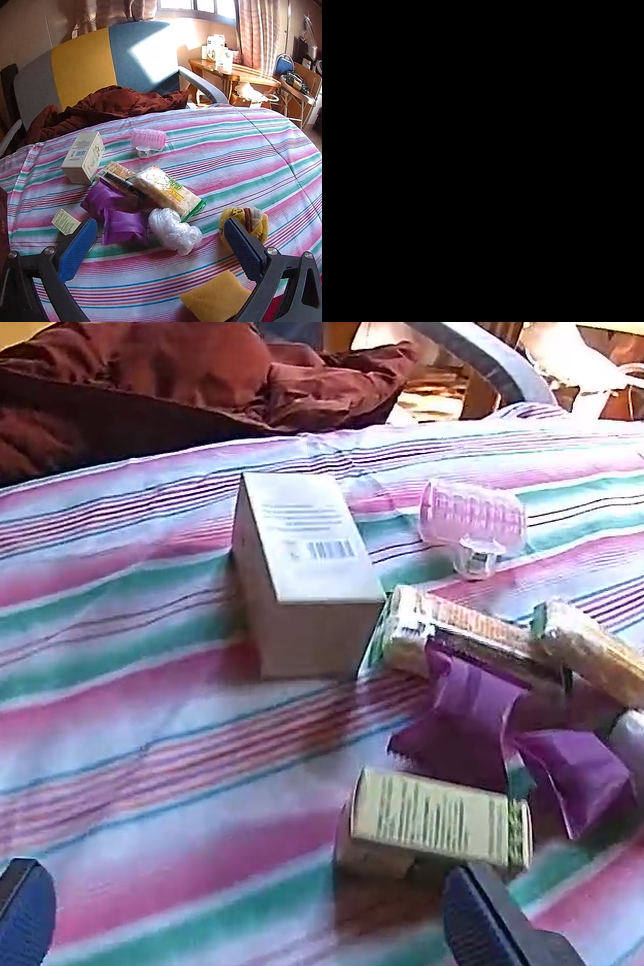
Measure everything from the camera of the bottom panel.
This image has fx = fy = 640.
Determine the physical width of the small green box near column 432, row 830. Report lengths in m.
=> around 0.037 m
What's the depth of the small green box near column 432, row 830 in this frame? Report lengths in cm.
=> around 22.3 cm
